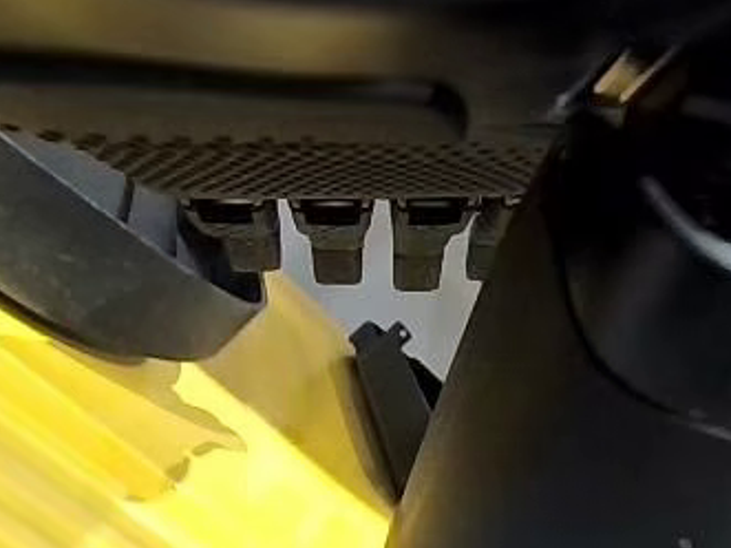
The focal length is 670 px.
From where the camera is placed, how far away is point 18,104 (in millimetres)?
66

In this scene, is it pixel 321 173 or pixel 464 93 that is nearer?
pixel 464 93

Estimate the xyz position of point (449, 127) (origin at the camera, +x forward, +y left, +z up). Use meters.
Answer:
(0.069, -0.008, 0.015)

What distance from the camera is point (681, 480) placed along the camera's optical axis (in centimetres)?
6.7

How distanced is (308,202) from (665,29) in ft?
0.230

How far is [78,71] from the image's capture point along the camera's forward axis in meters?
0.063

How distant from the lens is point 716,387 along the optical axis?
64mm

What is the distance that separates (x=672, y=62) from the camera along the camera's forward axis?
6.2 cm

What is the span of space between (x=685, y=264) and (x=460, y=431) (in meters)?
0.033

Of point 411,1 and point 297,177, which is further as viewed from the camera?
point 297,177

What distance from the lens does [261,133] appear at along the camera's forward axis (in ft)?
0.234

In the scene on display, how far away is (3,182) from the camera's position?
0.537 feet

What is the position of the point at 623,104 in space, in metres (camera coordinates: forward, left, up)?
(0.066, -0.025, 0.016)

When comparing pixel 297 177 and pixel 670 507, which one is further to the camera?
pixel 297 177

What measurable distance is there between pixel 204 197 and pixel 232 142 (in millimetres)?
32

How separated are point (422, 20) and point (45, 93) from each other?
36 mm

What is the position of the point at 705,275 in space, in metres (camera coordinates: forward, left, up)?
(0.062, -0.032, 0.000)

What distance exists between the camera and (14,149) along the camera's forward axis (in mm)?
164

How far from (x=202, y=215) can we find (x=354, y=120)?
6.6 centimetres

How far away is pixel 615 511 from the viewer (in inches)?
2.73

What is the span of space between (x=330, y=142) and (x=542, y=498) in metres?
0.046
